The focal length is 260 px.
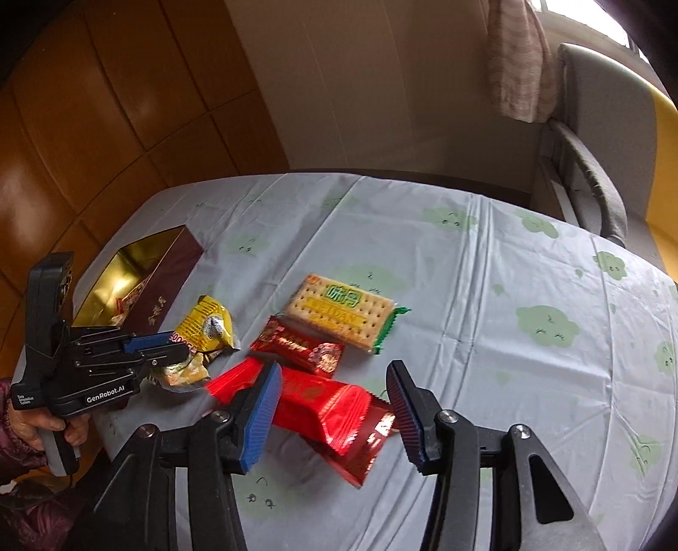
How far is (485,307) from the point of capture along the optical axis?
0.675ft

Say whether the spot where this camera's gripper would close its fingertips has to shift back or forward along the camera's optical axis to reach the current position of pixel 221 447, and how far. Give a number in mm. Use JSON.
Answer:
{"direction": "back", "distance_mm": 68}

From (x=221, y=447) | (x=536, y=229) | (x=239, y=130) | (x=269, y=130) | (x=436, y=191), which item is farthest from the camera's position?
(x=269, y=130)

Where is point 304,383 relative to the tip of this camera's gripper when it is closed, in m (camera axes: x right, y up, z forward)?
(-0.021, -0.025, 0.046)

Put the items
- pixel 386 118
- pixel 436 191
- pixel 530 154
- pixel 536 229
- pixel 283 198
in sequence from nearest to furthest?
pixel 536 229, pixel 436 191, pixel 283 198, pixel 530 154, pixel 386 118

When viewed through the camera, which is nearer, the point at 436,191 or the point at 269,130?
the point at 436,191

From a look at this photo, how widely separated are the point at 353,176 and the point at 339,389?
34.5cm

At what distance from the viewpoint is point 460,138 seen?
35.57 inches

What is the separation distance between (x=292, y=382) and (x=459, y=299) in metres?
0.160

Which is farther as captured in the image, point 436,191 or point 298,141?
point 298,141

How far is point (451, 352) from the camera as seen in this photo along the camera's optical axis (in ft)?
0.629

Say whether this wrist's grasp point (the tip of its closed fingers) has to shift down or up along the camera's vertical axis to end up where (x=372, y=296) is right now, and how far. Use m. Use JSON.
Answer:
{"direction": "up", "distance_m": 0.036}

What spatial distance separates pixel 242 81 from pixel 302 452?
1.580 meters

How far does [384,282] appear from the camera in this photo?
24.8cm

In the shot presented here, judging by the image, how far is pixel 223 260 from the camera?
0.333 m

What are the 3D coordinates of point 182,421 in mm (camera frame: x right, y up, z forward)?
(-148, -123, 203)

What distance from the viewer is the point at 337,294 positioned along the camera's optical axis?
0.747 ft

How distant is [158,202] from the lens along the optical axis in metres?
0.677

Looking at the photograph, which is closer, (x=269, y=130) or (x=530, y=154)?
(x=530, y=154)

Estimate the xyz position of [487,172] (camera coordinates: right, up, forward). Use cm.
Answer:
(71.6, 57.3, 95.4)

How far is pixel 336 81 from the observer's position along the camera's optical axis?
93.4 centimetres

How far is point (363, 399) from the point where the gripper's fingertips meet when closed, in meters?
0.055

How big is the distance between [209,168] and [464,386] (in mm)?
1318

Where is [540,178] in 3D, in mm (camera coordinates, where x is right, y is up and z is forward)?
(824, 466, 710)

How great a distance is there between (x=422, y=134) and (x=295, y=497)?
130.1 centimetres

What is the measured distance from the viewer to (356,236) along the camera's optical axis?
29.5 cm

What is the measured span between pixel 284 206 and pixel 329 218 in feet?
0.305
